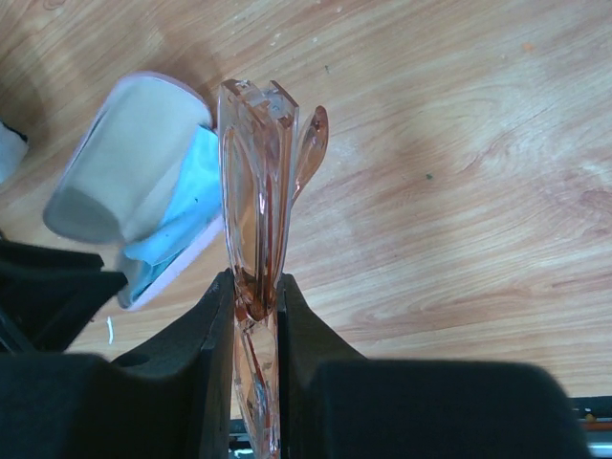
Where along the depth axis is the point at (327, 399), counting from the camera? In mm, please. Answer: 32 millimeters.
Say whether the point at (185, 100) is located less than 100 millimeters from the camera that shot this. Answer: No.
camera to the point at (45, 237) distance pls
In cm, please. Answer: 36.6 centimeters.
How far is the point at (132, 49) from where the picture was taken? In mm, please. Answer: 263 millimeters.
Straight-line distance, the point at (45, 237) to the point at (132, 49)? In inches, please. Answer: 8.2 inches.
